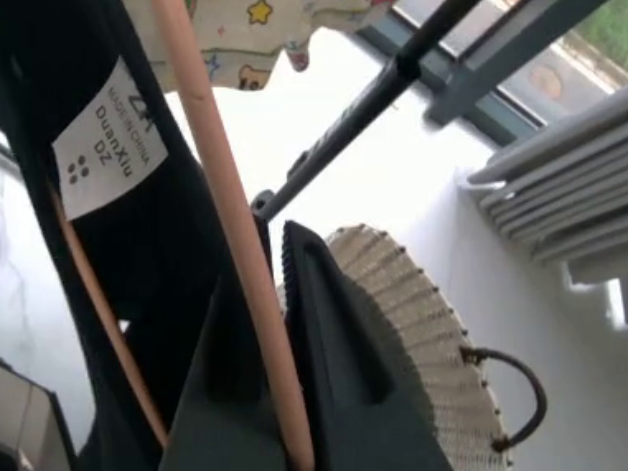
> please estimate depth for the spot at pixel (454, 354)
About 0.88 m.
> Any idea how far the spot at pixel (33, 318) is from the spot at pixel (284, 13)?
About 0.80 m.
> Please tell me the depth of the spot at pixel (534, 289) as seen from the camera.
About 1.57 m.
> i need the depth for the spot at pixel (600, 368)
About 1.59 m.
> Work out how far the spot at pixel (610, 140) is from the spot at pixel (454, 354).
About 0.67 m.
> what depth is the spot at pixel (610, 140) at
About 1.24 m.
